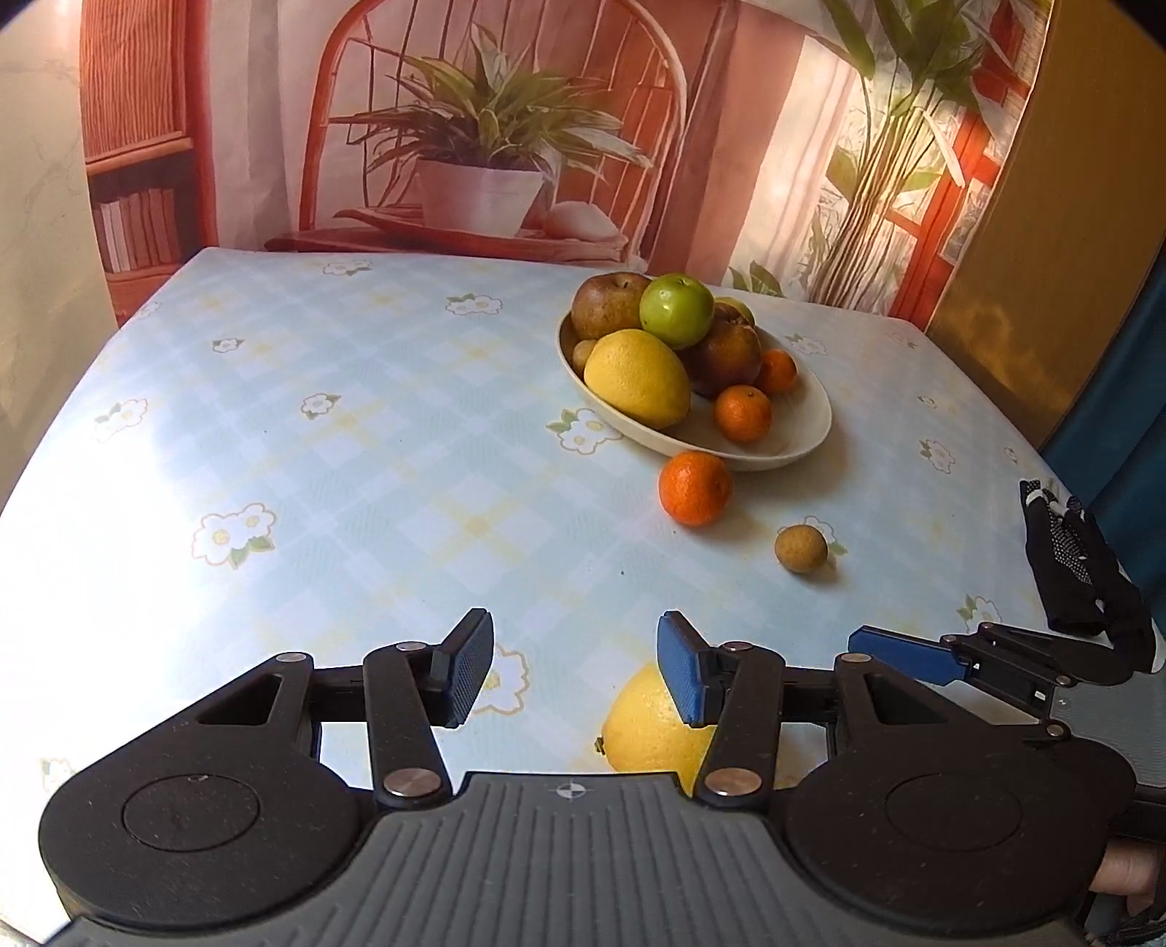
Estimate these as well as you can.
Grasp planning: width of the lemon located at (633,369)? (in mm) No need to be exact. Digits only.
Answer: 62
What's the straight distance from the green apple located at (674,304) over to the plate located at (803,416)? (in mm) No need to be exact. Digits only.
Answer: 132
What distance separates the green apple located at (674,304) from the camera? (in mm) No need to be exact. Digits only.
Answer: 296
